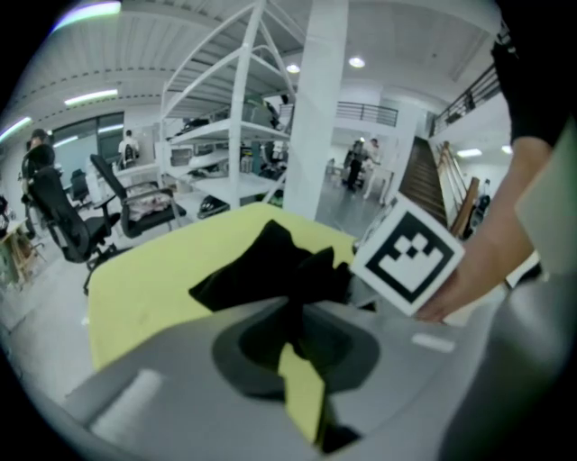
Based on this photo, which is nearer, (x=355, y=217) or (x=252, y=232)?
(x=252, y=232)

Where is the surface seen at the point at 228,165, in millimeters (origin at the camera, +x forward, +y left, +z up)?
(1133, 579, 621)

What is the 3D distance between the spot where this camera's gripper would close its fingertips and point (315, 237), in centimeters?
29.9

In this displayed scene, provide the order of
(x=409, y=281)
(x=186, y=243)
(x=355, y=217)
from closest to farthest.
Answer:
(x=409, y=281) < (x=186, y=243) < (x=355, y=217)

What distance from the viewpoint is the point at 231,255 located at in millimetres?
288

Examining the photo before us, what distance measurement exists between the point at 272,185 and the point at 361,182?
3835mm

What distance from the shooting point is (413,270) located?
6.8 cm

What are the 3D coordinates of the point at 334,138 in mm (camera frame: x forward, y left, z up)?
(5221, -1987, 4184)

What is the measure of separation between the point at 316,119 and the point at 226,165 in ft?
2.86

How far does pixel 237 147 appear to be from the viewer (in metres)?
0.59

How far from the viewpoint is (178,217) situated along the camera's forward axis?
2.715ft

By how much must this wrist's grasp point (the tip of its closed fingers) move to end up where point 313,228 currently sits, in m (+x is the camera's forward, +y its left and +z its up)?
(0.331, -0.067, 0.064)

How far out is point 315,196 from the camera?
3.626ft

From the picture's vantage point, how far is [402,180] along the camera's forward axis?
2.00m

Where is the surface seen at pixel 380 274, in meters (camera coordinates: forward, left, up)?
(0.081, -0.062, -0.030)

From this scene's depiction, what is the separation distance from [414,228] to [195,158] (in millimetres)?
1411

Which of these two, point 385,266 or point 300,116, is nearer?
point 385,266

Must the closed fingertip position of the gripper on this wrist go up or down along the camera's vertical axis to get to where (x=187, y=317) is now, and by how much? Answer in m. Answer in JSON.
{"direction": "down", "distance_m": 0.080}

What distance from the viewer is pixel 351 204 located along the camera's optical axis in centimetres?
227.6

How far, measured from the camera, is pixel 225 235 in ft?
1.13

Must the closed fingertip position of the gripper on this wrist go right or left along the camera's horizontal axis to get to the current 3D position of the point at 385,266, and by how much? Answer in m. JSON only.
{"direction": "right", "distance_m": 0.056}

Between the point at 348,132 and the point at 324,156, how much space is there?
584.5cm

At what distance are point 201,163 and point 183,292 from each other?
3.799 ft

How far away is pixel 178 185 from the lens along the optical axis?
1.90 m

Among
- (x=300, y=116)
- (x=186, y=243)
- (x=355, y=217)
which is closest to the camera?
(x=186, y=243)

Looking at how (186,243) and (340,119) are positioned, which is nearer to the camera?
(186,243)
